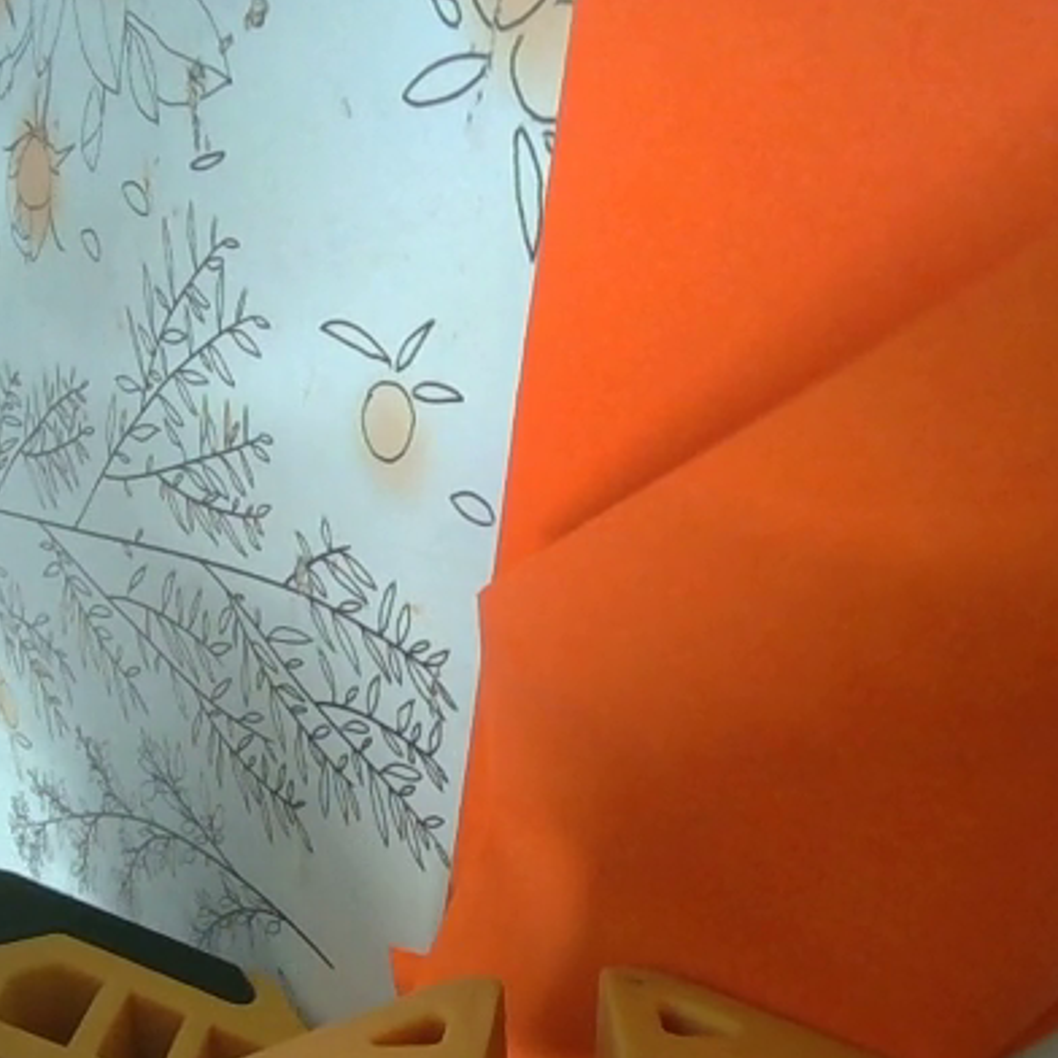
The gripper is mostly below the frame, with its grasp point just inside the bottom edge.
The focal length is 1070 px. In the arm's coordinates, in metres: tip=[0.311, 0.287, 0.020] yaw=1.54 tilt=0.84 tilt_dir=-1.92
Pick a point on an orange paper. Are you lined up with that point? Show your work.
Orange paper: pixel (951, 592)
Where the gripper would land, going straight down: (573, 1015)
Gap right in the image ~ 0.032 m
Gap up in the image ~ 0.043 m
Image right, in the arm's axes = (cos(yaw), sin(yaw)) = (cos(1.54), sin(1.54)) = (0.031, 1.000)
Image up, in the arm's axes = (-sin(yaw), cos(yaw)) = (-1.000, 0.031)
Move = gap right * image right + gap up * image up = 0.032 * (0.031, 1.000) + 0.043 * (-1.000, 0.031) = (-0.042, 0.033) m
Target = tip + move = (0.311, 0.287) + (-0.042, 0.033) = (0.269, 0.320) m
Distance to move = sqrt((-0.042)**2 + 0.033**2) = 0.053 m
Lined up (within 0.02 m)? 0.053 >= 0.02, so no
